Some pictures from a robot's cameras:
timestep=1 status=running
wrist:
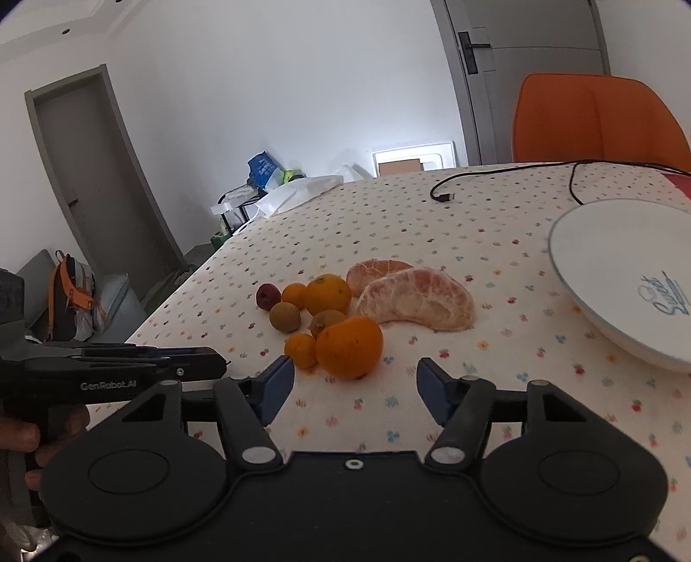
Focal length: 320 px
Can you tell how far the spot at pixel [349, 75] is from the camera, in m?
1.513 m
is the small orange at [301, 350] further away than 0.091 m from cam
Yep
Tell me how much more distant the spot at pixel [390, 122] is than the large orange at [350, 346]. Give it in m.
1.429 m
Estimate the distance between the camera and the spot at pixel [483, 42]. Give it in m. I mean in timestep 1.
1.163 m
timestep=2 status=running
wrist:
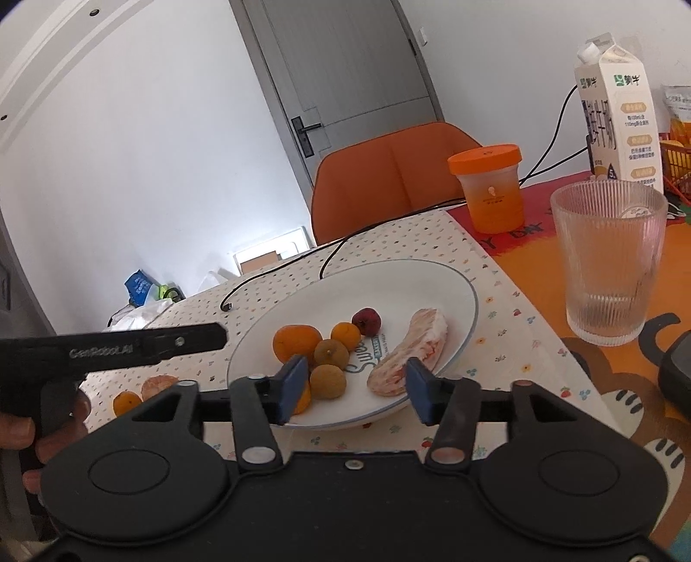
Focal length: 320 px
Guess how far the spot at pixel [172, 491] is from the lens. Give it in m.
0.041 m
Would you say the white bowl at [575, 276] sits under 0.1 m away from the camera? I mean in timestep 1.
Nope
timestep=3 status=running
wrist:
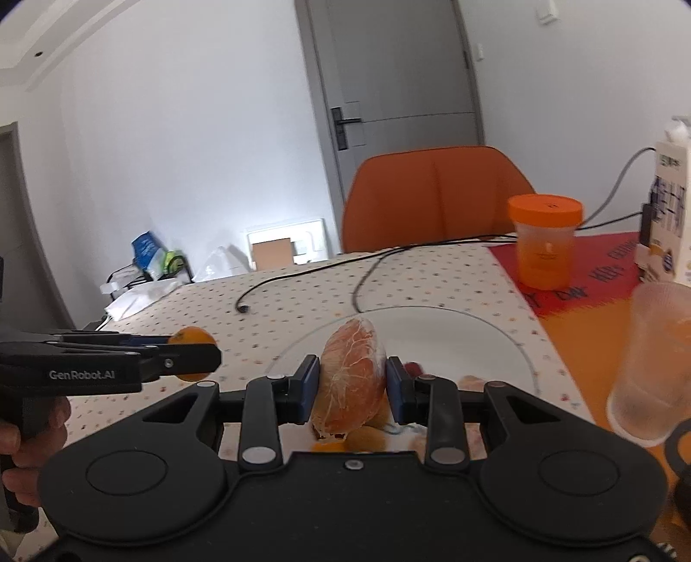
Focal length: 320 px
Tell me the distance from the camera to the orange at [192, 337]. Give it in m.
0.192 m
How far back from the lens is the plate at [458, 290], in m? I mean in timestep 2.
0.247 m
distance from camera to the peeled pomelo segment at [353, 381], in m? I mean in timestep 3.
0.127 m
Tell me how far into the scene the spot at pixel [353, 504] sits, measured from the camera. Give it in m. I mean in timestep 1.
0.045 m
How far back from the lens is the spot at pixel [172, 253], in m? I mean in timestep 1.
2.533 m
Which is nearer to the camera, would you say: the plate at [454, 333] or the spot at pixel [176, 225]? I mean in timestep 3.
The plate at [454, 333]
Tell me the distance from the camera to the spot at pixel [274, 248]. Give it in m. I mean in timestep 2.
1.852 m
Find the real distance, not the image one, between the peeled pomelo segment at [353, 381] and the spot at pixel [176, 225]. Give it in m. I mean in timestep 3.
2.084 m
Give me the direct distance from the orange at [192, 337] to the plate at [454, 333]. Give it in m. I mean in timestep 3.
0.214 m
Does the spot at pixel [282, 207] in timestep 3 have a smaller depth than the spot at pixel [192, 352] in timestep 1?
Nope
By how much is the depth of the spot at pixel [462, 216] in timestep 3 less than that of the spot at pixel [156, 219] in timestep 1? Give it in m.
1.603 m
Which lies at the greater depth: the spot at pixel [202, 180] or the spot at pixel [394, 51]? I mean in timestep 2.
The spot at pixel [202, 180]
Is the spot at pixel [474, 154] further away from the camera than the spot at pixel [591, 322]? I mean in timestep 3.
Yep
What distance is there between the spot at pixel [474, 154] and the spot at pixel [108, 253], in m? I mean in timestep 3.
2.456 m
